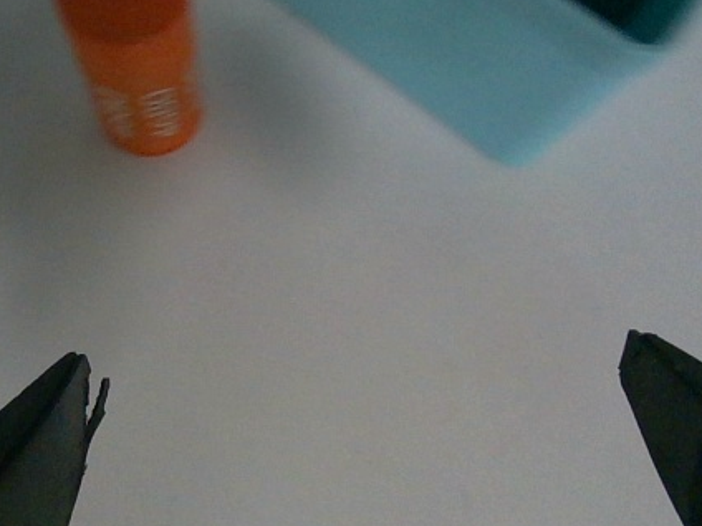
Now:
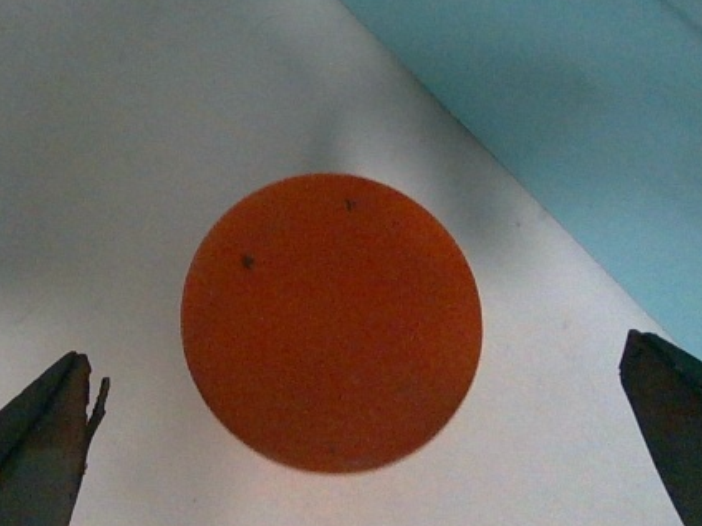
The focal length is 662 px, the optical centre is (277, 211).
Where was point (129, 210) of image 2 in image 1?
[25, 47]
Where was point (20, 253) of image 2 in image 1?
out of view
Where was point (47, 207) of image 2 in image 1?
out of view
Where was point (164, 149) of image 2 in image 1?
[42, 12]
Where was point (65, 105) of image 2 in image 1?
out of view
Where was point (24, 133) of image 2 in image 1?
out of view
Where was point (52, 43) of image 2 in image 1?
out of view
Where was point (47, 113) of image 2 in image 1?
out of view
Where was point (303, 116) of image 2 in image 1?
out of view
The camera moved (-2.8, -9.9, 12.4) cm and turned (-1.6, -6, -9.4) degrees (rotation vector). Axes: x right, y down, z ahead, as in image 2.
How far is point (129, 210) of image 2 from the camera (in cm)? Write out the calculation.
In image 1: (25, 47)
Lens distortion: small
Without the rotation = (25, 47) rotated by (1.6, 6, 9.4) degrees = (130, 0)
Parallax in y = 0 - 210 = -210 px
Pixels from centre = 0 - 211 = -211 px
Depth = (focal length · move down - pixels from centre · move ahead) / parallax = (662 · (-9.9) - (-211) · 12.4) / (-210) = (-6553.8 - (-2616.4)) / (-210) = -3937.4 / (-210) = 18.7 cm
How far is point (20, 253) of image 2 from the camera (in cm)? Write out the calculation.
In image 1: out of view, so can't triangulate
Depth ≈ 17.8 cm
